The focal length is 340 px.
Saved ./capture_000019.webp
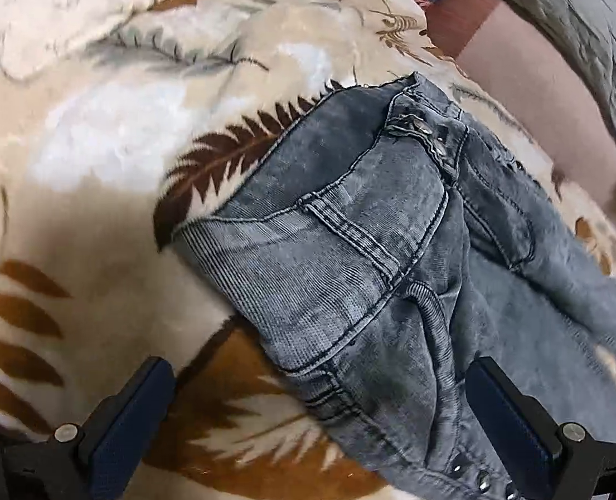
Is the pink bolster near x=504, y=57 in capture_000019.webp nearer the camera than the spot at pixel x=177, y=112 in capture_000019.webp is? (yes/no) No
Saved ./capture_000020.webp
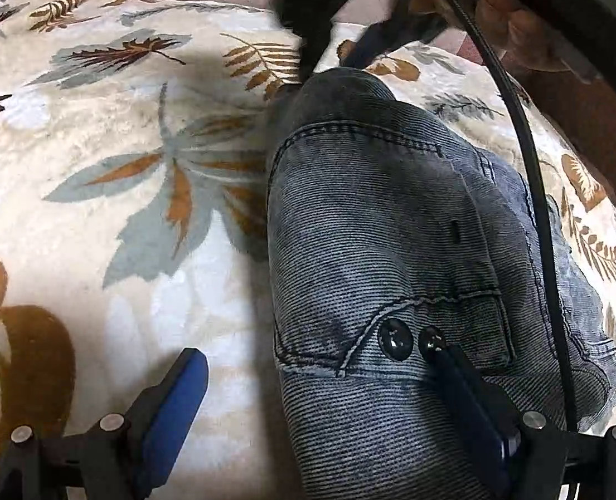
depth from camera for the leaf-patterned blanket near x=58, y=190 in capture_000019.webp 12.5 cm
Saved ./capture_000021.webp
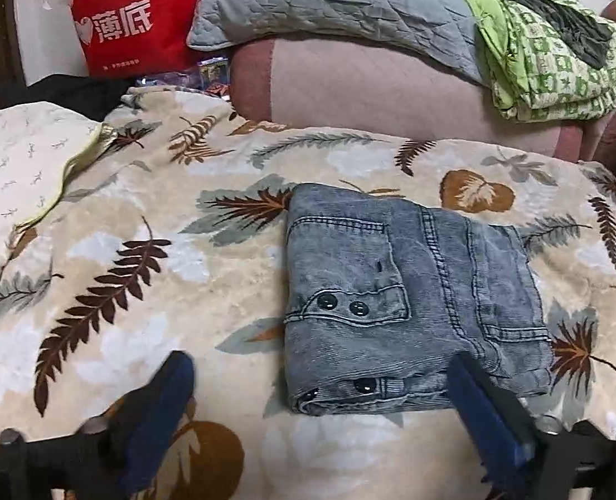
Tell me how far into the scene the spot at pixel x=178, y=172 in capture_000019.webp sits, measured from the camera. 15.0 cm
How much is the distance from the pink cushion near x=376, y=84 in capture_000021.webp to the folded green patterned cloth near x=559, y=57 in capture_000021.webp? 37.8 cm
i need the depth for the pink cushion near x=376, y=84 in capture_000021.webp 59.1 cm
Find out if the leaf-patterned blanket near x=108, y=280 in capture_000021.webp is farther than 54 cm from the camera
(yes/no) No
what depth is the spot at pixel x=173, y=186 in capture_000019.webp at 14.7 cm
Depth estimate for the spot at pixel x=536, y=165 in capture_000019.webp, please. 41.8 cm
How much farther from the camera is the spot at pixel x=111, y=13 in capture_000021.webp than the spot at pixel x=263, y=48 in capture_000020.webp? 12.8 cm
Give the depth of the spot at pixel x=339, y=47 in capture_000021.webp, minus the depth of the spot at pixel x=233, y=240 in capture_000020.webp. 41.2 cm
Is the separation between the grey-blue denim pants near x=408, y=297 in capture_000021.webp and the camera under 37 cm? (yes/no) Yes
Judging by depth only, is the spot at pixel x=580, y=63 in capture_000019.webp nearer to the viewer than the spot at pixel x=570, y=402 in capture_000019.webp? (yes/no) No
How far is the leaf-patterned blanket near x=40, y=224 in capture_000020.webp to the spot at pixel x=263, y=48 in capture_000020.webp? 29.0 cm
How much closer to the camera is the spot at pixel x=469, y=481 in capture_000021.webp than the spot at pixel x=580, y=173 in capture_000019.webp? 34.1 cm
